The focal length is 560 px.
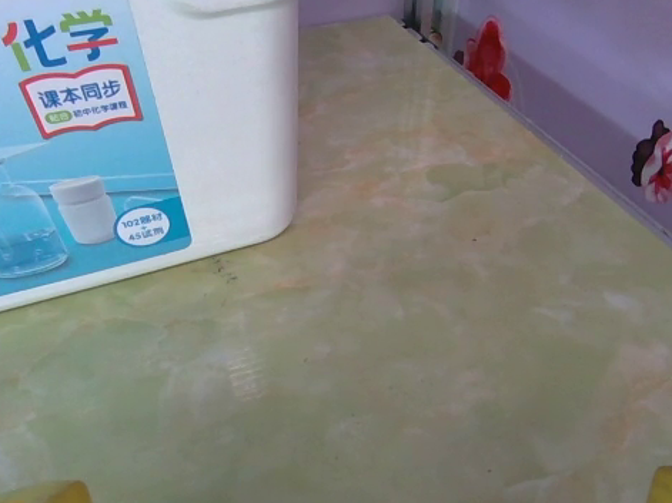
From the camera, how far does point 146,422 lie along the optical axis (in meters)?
0.183

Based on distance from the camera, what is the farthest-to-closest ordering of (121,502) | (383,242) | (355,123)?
1. (355,123)
2. (383,242)
3. (121,502)

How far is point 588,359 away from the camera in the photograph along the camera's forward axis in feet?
0.649

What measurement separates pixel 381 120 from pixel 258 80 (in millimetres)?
147

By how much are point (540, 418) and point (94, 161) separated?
6.64 inches

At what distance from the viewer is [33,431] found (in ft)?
0.596

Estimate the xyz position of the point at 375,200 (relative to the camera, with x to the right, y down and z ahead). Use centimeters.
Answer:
(1.9, -2.4, 26.8)

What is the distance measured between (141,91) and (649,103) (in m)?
0.280

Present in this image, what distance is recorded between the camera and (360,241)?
24.7 cm

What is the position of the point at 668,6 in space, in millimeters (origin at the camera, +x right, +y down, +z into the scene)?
(174, -129, 290)

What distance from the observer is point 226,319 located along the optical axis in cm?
21.5

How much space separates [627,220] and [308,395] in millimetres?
172

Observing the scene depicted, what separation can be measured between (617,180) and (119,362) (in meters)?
0.311

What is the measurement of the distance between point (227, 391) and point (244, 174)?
0.259ft

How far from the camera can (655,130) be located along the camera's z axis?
1.035 feet

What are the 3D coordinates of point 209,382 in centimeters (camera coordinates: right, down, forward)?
(-4.4, 4.6, 19.4)

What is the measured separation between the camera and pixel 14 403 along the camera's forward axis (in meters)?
0.190

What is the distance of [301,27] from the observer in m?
0.456

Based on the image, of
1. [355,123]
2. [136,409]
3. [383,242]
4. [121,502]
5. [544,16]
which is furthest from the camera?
[544,16]

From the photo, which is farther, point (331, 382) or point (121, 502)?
point (331, 382)

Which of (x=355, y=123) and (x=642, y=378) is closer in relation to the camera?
(x=642, y=378)

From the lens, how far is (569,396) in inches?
7.35

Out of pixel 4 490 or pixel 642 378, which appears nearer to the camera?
pixel 4 490
